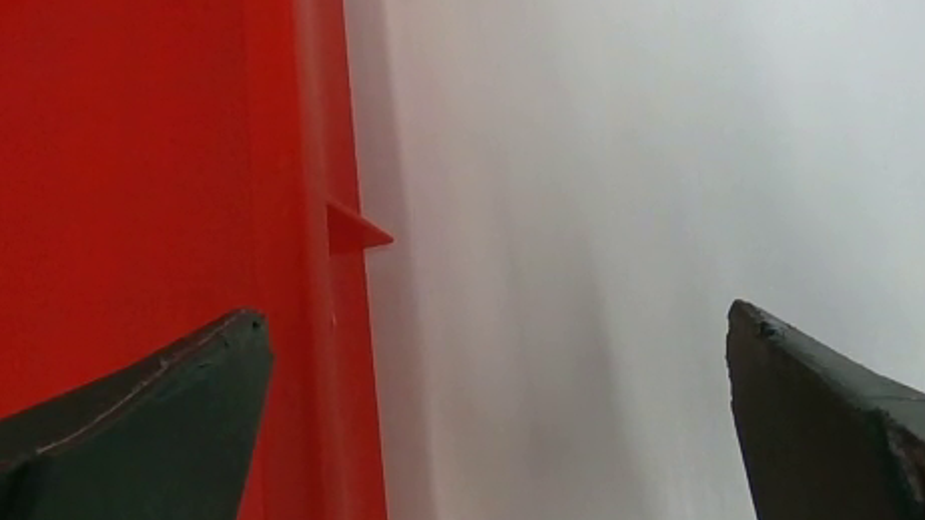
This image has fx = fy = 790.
Operator: What lateral correction lines the TCP up with the red tray at <77, 45>, in millimetres? Return JSON. Count right as positive.
Robot: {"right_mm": -167}
Operator: Estimate how much forward motion is left before the fingertips draw even with the red tray at <77, 45>. Use millimetres. Return JSON.
Robot: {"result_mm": 172}
